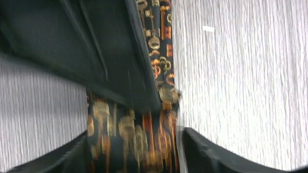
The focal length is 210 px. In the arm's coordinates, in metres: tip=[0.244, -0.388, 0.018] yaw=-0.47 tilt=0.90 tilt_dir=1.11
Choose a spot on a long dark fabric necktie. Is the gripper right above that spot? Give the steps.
Long dark fabric necktie: at (131, 146)
Where the gripper would land: (142, 130)
Error right in the image ≈ -0.005 m
Error up in the image ≈ -0.006 m
Image right, in the arm's axes = (cos(yaw), sin(yaw)) = (cos(-0.47), sin(-0.47)) = (0.892, -0.453)
Image up, in the arm's axes = (-sin(yaw), cos(yaw)) = (0.453, 0.892)
Move = error right × image right + error up × image up = -0.005 × (0.892, -0.453) + (-0.006) × (0.453, 0.892) = (-0.007, -0.003) m
Target = tip + move = (0.244, -0.388) + (-0.007, -0.003) = (0.237, -0.391) m
Distance to move = √((-0.007)² + (-0.003)²) = 0.008 m
Lined up (within 0.02 m)? 0.008 < 0.02, so yes
